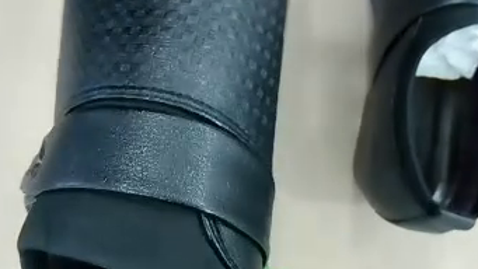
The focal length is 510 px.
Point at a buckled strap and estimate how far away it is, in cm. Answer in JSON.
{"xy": [129, 152], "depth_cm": 11.8}
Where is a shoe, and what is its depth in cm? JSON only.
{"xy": [428, 130], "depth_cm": 31.2}
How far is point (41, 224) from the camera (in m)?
0.12
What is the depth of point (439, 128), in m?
0.31
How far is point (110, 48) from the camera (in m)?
0.13
